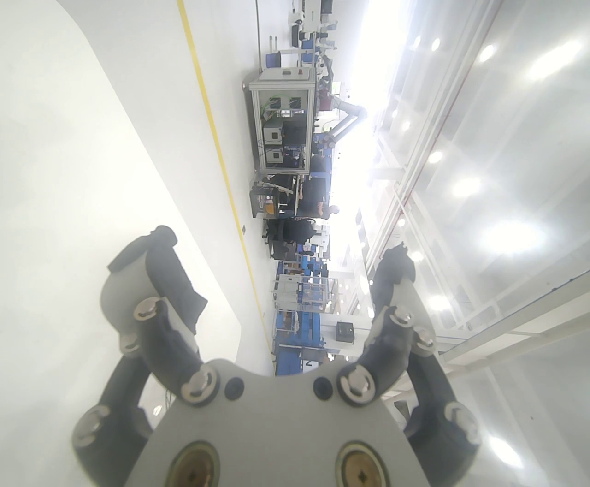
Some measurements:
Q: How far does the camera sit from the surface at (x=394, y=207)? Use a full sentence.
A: The surface at (x=394, y=207) is at a depth of 596.9 centimeters.
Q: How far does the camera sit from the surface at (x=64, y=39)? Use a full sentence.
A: The surface at (x=64, y=39) is at a depth of 26.4 centimeters.
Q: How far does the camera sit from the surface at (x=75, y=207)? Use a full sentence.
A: The surface at (x=75, y=207) is at a depth of 27.2 centimeters.
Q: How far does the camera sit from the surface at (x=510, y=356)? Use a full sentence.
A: The surface at (x=510, y=356) is at a depth of 338.0 centimeters.
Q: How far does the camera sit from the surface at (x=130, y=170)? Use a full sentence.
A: The surface at (x=130, y=170) is at a depth of 35.6 centimeters.
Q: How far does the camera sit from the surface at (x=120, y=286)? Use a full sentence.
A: The surface at (x=120, y=286) is at a depth of 8.6 centimeters.
